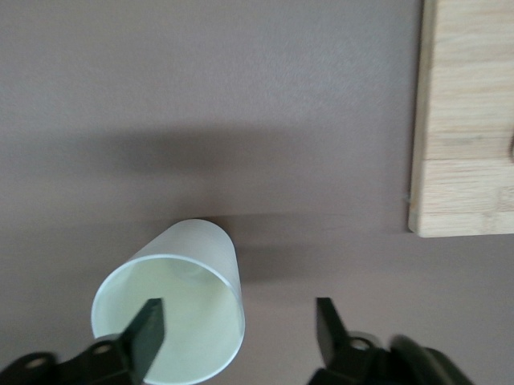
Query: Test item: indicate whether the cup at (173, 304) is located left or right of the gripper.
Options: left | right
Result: left
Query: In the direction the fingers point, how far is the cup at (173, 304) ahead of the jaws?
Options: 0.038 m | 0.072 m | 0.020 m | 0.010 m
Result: 0.038 m
